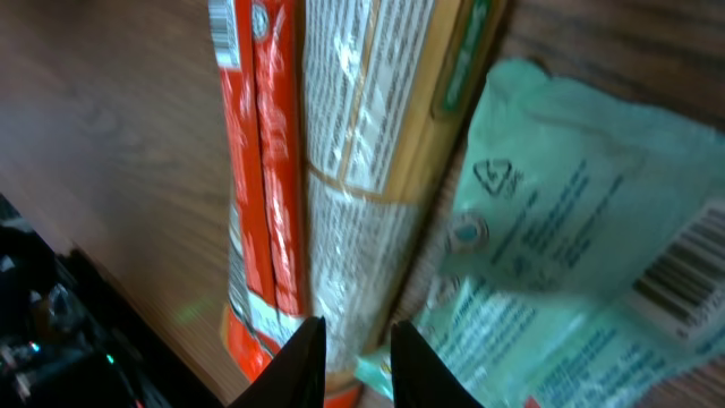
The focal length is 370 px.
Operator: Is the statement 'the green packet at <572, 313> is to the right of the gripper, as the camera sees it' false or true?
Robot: true
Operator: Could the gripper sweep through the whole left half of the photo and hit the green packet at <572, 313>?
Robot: no
